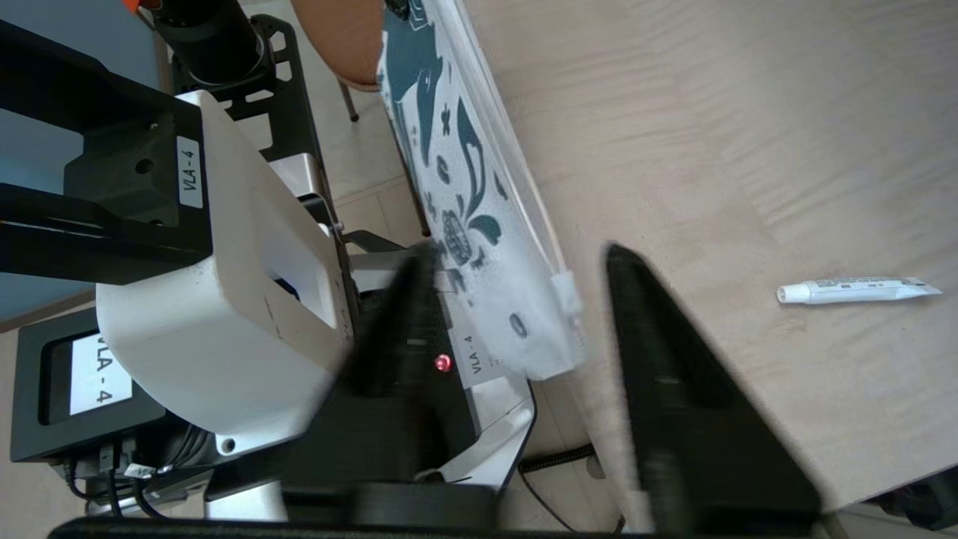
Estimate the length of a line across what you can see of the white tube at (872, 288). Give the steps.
Physical span ≈ 7.8 cm
Endpoints: (777, 293), (929, 286)
Span in the image = √((929 - 777)² + (293 - 286)²) = 152 px
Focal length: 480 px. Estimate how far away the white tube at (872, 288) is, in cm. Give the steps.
Depth = focal length · physical span / span in the image = 480 · 7.8 / 152 = 24.6 cm
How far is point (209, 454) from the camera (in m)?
0.442
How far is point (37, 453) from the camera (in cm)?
40.3
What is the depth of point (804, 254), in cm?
27.4
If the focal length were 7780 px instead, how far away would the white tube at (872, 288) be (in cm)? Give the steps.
Depth = focal length · physical span / span in the image = 7780 · 7.8 / 152 = 399.2 cm
